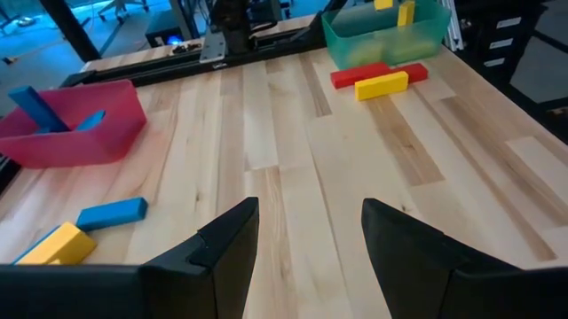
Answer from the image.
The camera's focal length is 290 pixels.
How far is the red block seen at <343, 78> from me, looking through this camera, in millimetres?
It's 453 mm away.
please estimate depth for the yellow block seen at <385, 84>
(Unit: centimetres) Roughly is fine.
Estimated at 42 cm.
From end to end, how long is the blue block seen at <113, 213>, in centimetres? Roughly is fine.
I make the blue block seen at <113, 213> about 8 cm.
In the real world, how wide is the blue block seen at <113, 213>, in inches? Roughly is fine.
1 in or so.
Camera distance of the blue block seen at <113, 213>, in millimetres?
It's roughly 329 mm from the lens.
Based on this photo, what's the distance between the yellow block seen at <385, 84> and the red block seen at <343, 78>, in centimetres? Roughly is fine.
Roughly 7 cm.
